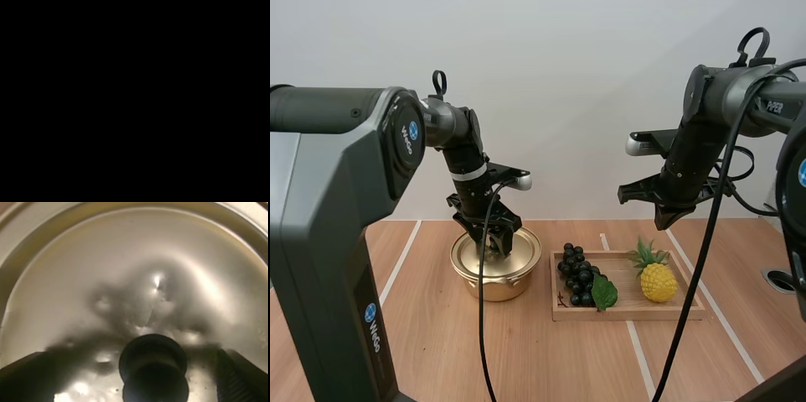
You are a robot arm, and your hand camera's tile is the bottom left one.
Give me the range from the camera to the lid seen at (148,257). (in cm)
12.2cm.
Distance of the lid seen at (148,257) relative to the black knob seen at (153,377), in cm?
5.0cm.
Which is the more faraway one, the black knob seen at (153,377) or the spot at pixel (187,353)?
The spot at pixel (187,353).
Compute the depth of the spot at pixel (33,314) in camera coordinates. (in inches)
5.1in.
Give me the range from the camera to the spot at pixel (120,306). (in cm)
12.4cm.
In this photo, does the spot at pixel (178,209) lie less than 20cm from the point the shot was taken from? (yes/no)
Yes.
